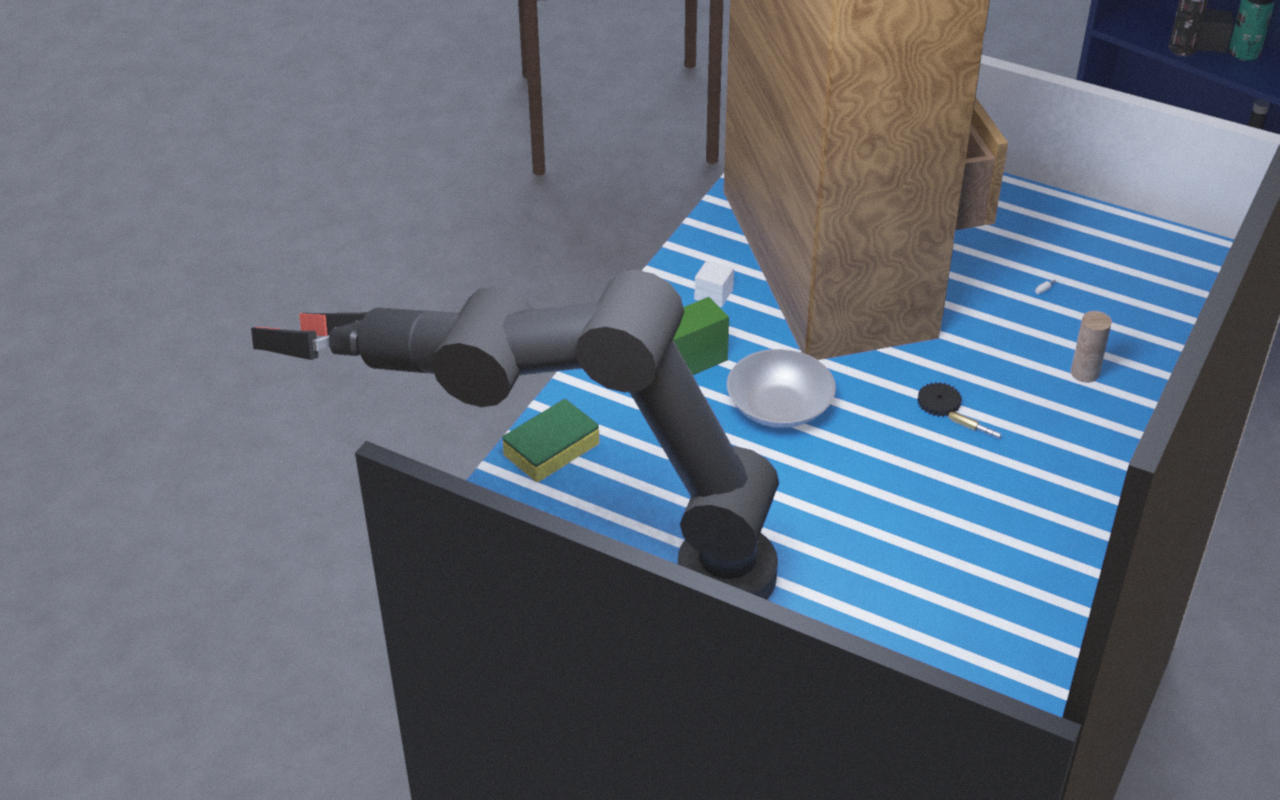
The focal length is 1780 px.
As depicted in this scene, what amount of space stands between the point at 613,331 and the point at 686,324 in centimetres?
45.6

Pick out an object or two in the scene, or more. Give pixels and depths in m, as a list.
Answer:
- gear (939, 399): 2.110 m
- cube (714, 282): 2.225 m

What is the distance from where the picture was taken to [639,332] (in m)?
1.669

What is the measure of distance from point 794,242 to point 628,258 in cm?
154.8

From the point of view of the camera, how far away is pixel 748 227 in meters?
2.325

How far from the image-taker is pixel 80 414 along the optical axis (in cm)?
333.1

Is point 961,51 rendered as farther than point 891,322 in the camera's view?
No

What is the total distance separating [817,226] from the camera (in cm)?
203.7

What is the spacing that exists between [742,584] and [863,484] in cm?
23.3

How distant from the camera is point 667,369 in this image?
1.719 meters

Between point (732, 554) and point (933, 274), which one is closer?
point (732, 554)

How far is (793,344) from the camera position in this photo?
2.196 metres

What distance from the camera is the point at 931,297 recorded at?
2151 mm

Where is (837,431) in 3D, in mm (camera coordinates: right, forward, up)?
(231, 2084, -37)

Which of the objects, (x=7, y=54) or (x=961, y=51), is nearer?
(x=961, y=51)

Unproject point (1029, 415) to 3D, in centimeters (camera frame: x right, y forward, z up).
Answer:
(46.0, 210.2, -1.8)

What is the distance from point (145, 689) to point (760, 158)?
1382 millimetres

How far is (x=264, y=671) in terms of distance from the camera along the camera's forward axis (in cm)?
289.2
